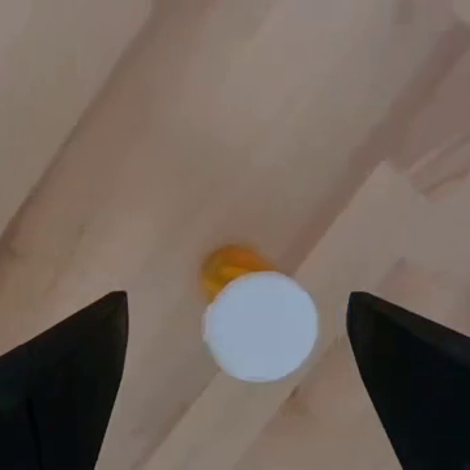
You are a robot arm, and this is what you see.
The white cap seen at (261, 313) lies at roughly 16.8 cm from the camera.
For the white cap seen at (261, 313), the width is 4.6 cm.
